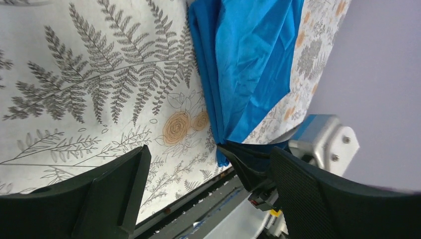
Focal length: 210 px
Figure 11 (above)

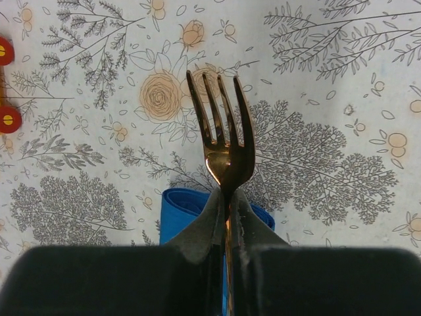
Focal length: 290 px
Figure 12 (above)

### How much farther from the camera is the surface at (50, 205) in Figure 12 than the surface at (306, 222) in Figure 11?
0.217 metres

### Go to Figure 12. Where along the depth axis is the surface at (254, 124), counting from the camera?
0.213 metres

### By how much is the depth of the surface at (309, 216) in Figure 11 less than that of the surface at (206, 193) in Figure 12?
0.144 metres

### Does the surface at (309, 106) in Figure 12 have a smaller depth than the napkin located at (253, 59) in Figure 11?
Yep

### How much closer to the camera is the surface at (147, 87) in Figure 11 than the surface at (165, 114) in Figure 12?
0.062 metres

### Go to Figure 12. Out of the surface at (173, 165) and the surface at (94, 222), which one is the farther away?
The surface at (94, 222)

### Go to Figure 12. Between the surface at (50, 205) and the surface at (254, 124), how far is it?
0.234 metres

